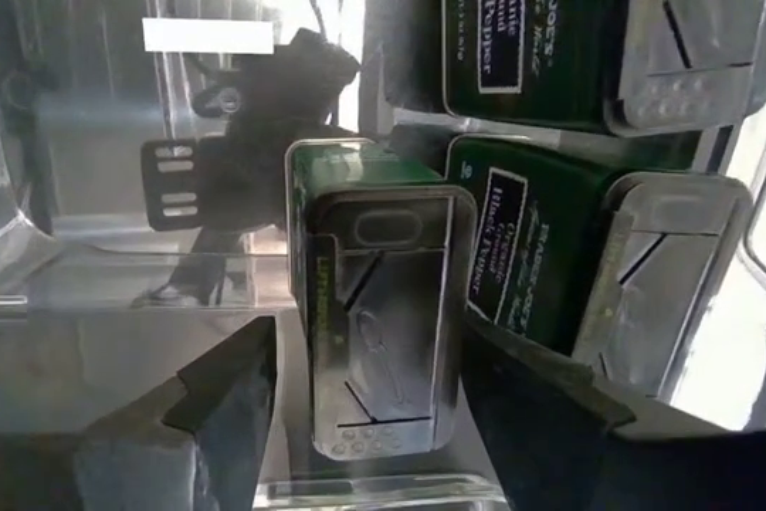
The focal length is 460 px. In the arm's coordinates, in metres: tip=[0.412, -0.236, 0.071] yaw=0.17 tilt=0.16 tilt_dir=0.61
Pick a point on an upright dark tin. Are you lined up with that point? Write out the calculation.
Upright dark tin: pixel (380, 312)
Spot straight below the gripper: (372, 336)
Error right in the image ~ -0.004 m
Error up in the image ~ 0.015 m
Image right, in the arm's axes = (cos(yaw), sin(yaw)) = (cos(0.17), sin(0.17)) = (0.986, 0.169)
Image up, in the arm's axes = (-sin(yaw), cos(yaw)) = (-0.169, 0.986)
Move = error right * image right + error up * image up = -0.004 * (0.986, 0.169) + 0.015 * (-0.169, 0.986) = (-0.006, 0.014) m
Goal = tip + move = (0.412, -0.236) + (-0.006, 0.014) = (0.406, -0.222) m
Length of the move = sqrt((-0.006)**2 + 0.014**2) = 0.015 m
Lined up (within 0.02 m)? 0.015 < 0.02, so yes
